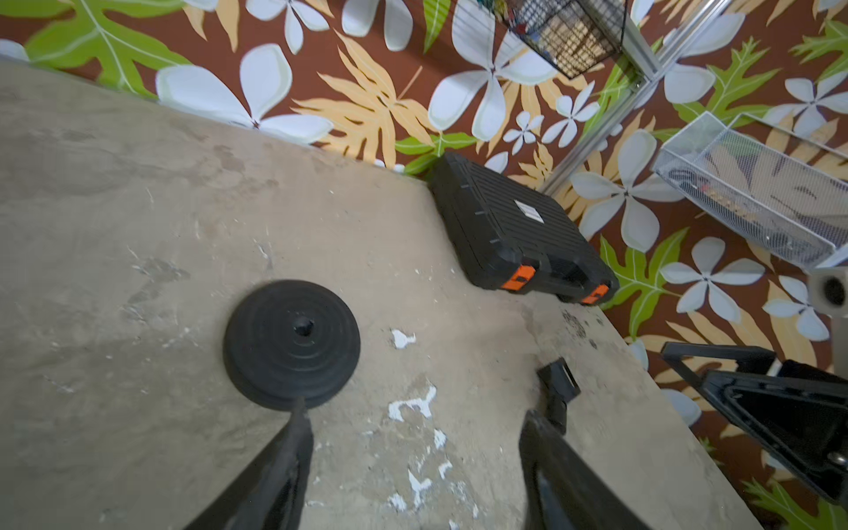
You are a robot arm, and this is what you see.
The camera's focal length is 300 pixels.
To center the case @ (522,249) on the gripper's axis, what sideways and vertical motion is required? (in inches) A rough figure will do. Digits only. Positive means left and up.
(-6, -4)
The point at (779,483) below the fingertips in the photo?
yes
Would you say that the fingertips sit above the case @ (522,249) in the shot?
no
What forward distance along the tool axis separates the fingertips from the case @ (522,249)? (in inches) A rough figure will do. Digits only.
14
